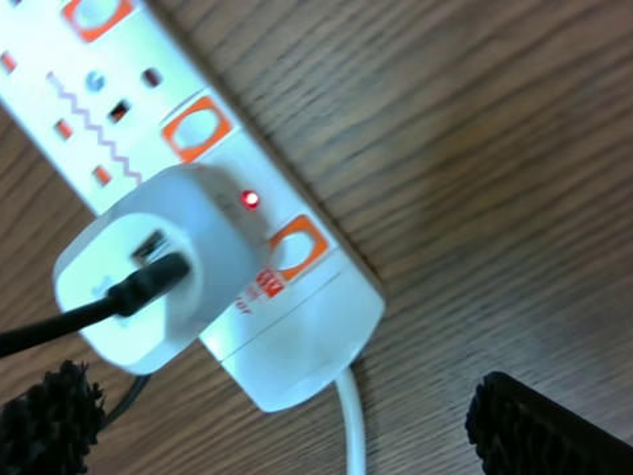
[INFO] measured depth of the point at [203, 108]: 0.15m
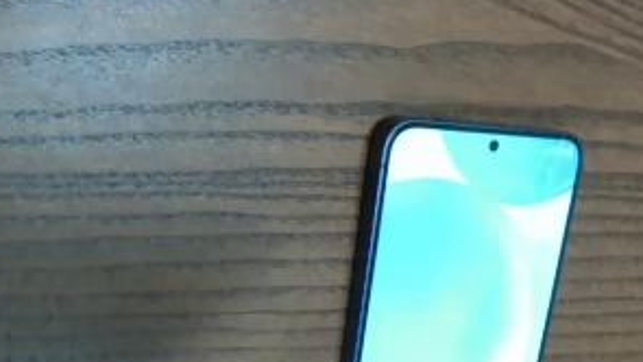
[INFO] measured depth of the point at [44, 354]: 0.17m
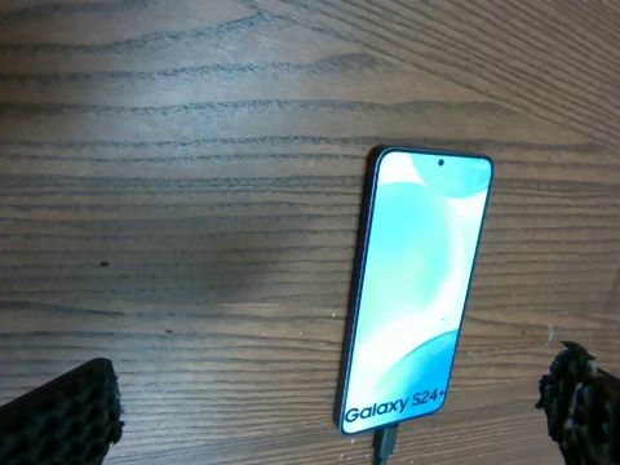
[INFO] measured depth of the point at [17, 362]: 0.16m
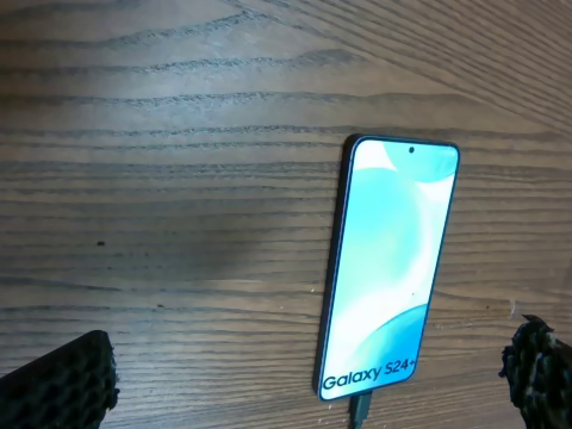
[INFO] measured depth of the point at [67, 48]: 0.14m
